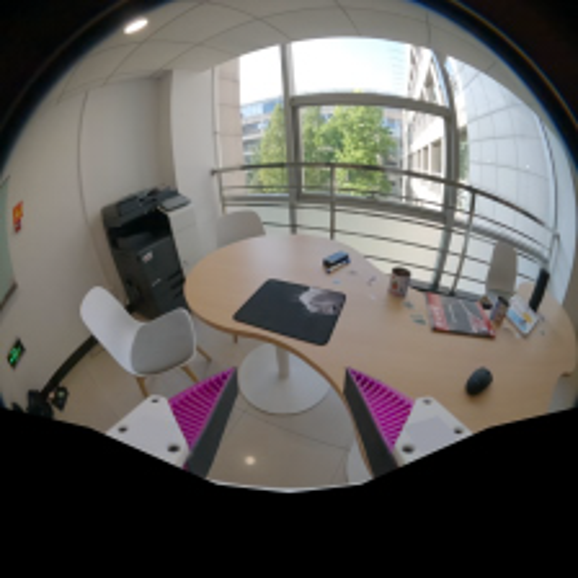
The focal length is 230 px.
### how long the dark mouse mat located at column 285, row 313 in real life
roughly 295mm

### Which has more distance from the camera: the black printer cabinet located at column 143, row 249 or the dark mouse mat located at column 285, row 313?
the black printer cabinet

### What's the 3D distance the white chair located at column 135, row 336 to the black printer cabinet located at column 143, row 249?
roughly 650mm

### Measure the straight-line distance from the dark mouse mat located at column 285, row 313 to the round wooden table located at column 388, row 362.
roughly 332mm

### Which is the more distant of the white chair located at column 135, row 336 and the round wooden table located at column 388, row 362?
the white chair

